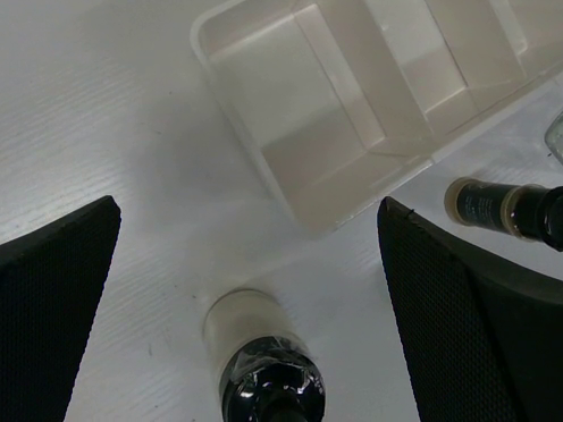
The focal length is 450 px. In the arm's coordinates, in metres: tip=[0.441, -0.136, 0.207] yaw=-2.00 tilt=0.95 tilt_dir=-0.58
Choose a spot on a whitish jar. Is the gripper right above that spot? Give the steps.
Whitish jar: at (255, 337)
Spot straight below the gripper: (205, 187)
Offset right in the image ≈ 0.025 m
Offset up in the image ≈ -0.085 m
Image right, in the arm's axes = (cos(yaw), sin(yaw)) = (cos(-2.00), sin(-2.00)) = (-0.416, -0.909)
Image up, in the arm's axes = (-sin(yaw), cos(yaw)) = (0.909, -0.416)
Move = offset right * image right + offset up * image up = 0.025 * (-0.416, -0.909) + (-0.085) * (0.909, -0.416) = (-0.088, 0.013) m
Target = tip + move = (0.441, -0.136) + (-0.088, 0.013) = (0.353, -0.123) m
Length of the move = sqrt((-0.088)^2 + 0.013^2) = 0.089 m
Lined up (within 0.02 m)? 0.089 >= 0.02, so no
